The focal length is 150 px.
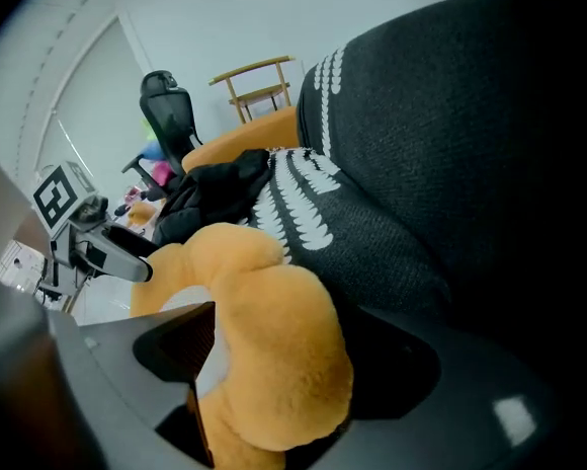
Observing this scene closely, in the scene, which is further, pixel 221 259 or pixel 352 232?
pixel 352 232

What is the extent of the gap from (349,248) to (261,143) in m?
0.556

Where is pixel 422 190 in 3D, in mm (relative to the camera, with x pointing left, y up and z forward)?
(-139, 46, 135)

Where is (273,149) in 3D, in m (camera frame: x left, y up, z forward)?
(0.076, 0.344, 0.563)

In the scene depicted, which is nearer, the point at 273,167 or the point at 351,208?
the point at 351,208

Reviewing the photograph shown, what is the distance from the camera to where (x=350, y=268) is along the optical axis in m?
0.174

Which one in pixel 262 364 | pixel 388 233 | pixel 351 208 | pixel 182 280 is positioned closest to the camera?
pixel 262 364

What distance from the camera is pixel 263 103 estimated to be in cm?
99.9

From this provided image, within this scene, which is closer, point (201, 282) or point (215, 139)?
point (201, 282)

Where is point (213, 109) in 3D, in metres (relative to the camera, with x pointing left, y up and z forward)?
(0.685, 1.097, 1.006)

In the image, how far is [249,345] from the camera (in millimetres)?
90

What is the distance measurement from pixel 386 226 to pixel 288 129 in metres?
0.544

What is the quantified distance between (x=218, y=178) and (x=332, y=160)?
0.272m

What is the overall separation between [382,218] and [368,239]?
42 mm

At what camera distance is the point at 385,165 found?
18.4 centimetres

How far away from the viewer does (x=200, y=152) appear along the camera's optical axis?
528mm

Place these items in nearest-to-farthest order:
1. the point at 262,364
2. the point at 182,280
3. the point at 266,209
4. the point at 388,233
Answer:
the point at 262,364, the point at 182,280, the point at 388,233, the point at 266,209

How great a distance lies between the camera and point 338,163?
329 mm

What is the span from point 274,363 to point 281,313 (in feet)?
0.111

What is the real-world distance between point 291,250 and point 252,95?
2.445 ft

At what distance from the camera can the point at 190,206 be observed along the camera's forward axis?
268mm

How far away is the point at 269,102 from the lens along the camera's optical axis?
991 millimetres

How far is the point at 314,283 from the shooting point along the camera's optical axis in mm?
129
